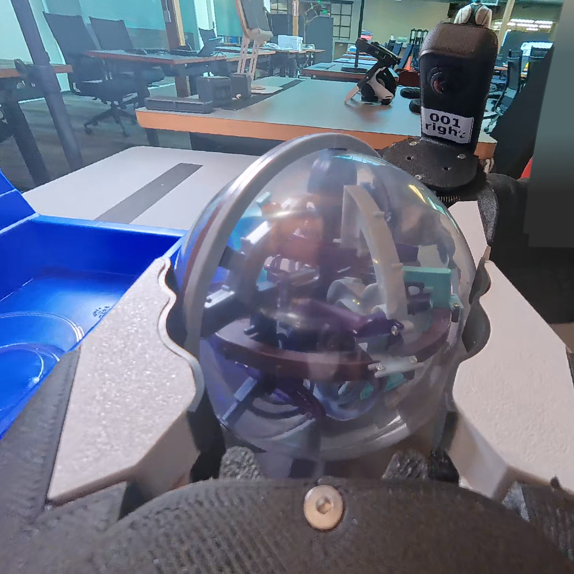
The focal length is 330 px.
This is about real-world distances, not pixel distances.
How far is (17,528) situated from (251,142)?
761 millimetres

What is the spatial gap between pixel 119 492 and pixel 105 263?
0.333 metres

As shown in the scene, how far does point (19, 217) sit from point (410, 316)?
36.7 centimetres

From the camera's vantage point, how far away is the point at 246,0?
949 millimetres

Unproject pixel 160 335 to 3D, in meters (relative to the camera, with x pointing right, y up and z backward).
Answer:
(-0.033, -0.013, -0.093)

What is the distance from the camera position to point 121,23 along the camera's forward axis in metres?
4.240

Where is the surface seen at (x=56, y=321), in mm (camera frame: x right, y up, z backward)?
(-183, -28, -294)

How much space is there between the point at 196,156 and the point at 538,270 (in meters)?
0.636

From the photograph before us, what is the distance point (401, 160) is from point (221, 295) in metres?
0.200

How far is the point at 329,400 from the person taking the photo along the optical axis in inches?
4.97

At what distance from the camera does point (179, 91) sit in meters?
3.252

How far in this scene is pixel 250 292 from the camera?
0.401 ft

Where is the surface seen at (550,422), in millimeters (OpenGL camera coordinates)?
(54, -28, -61)

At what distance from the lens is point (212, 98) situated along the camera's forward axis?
784 mm

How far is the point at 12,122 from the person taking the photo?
78.84 inches

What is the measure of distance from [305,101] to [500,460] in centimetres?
108.1

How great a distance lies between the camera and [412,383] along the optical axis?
13.0cm

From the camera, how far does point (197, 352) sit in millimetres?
118
